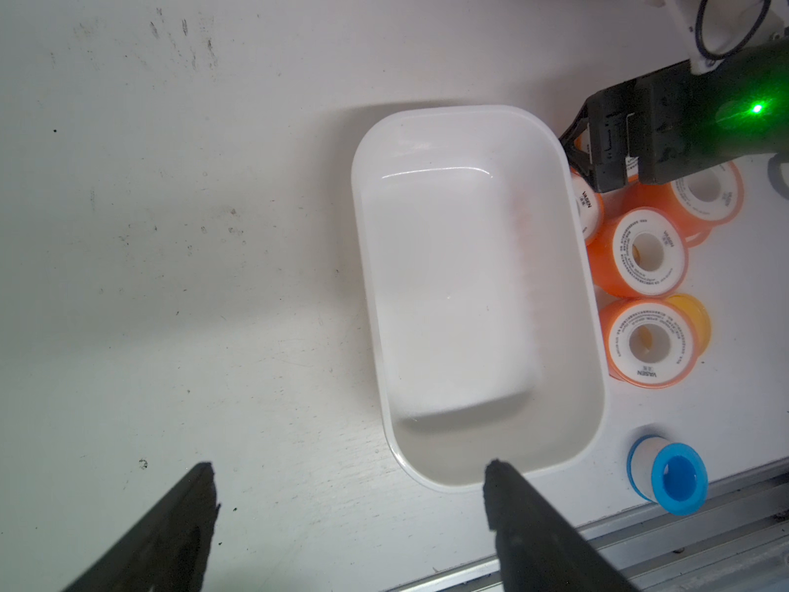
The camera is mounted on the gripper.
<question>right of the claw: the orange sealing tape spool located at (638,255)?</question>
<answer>yes</answer>
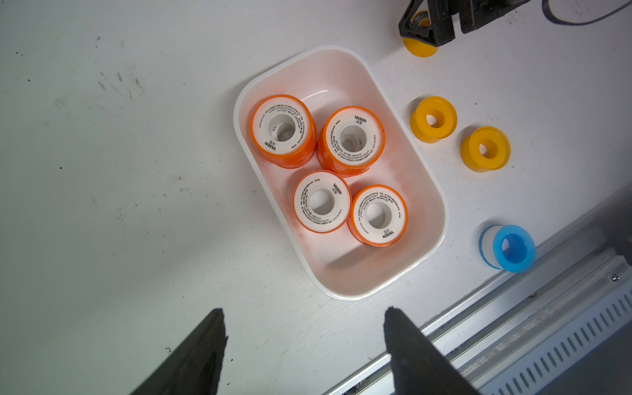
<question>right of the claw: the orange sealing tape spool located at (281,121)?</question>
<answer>no</answer>
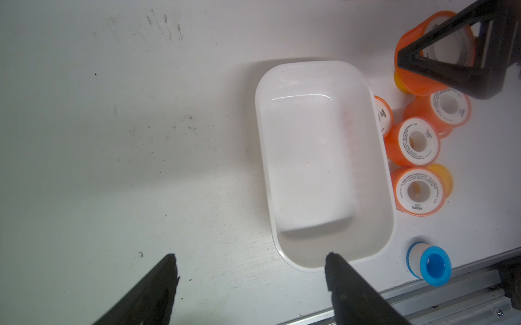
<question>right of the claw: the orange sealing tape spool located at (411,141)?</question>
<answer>yes</answer>
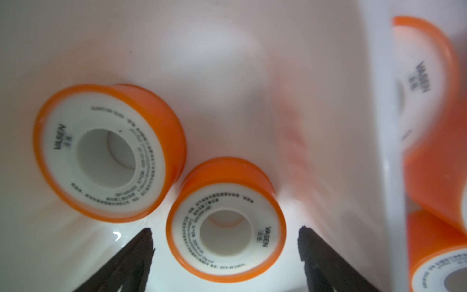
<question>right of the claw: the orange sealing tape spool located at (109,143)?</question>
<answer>no</answer>
